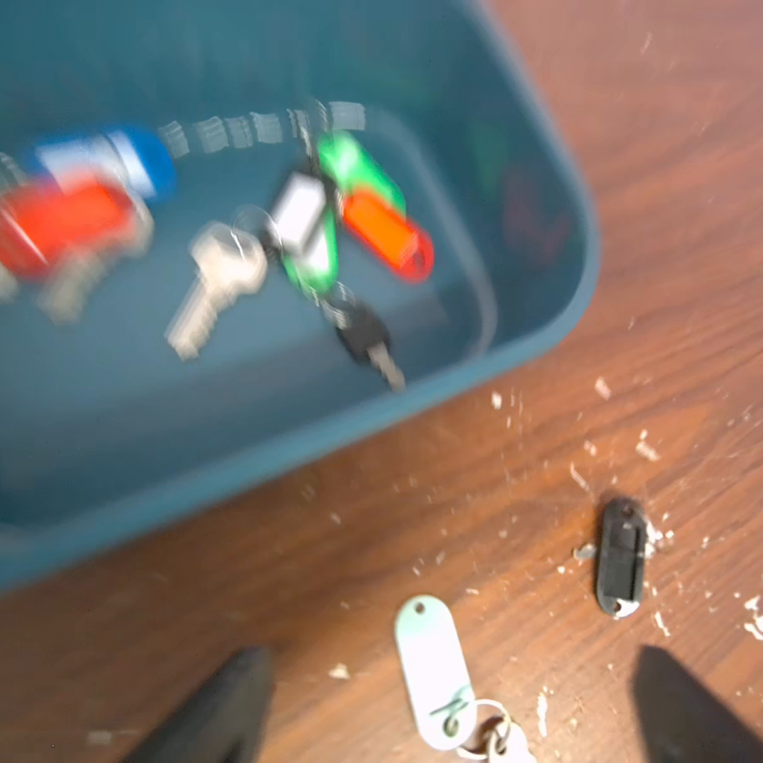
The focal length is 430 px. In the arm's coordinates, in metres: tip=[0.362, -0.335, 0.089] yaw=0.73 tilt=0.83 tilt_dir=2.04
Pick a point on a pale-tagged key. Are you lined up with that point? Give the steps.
Pale-tagged key: at (435, 666)
Going straight down, the gripper lands at: (388, 617)
Offset right in the picture ≈ 0.018 m
Offset up in the picture ≈ -0.016 m
Picture right, in the arm's axes = (cos(yaw), sin(yaw)) = (cos(0.73), sin(0.73)) = (0.745, 0.667)
Picture up, in the arm's axes = (-sin(yaw), cos(yaw)) = (-0.667, 0.745)
Move = offset right × picture right + offset up × picture up = 0.018 × (0.745, 0.667) + (-0.016) × (-0.667, 0.745) = (0.024, 0.000) m
Target = tip + move = (0.362, -0.335) + (0.024, 0.000) = (0.386, -0.335) m
Length of the move = √(0.024² + 0.000²) = 0.024 m
Lined up (within 0.02 m)? 0.024 ≥ 0.02, so no
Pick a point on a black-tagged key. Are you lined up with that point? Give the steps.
Black-tagged key: at (620, 556)
Going straight down, the gripper lands at: (388, 617)
Offset right in the picture ≈ 0.104 m
Offset up in the picture ≈ 0.021 m
Picture right, in the arm's axes = (cos(yaw), sin(yaw)) = (cos(0.73), sin(0.73)) = (0.745, 0.667)
Picture up, in the arm's axes = (-sin(yaw), cos(yaw)) = (-0.667, 0.745)
Move = offset right × picture right + offset up × picture up = 0.104 × (0.745, 0.667) + 0.021 × (-0.667, 0.745) = (0.063, 0.085) m
Target = tip + move = (0.362, -0.335) + (0.063, 0.085) = (0.425, -0.250) m
Length of the move = √(0.063² + 0.085²) = 0.106 m
Lined up (within 0.02 m)? 0.106 ≥ 0.02, so no
